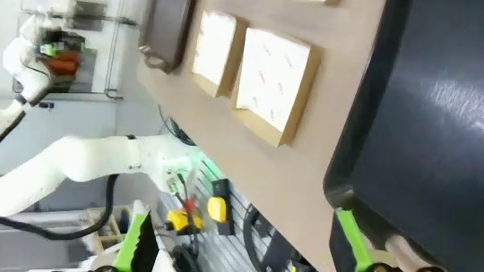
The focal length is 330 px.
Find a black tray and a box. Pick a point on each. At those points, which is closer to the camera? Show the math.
Black tray: at (428, 152), depth ≈ 28.6 cm
Box: at (275, 79), depth ≈ 47.7 cm
Compare the depths: 28.6 < 47.7
Closer: black tray
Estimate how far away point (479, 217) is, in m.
0.24
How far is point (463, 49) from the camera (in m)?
0.25
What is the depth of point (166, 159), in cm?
94.0
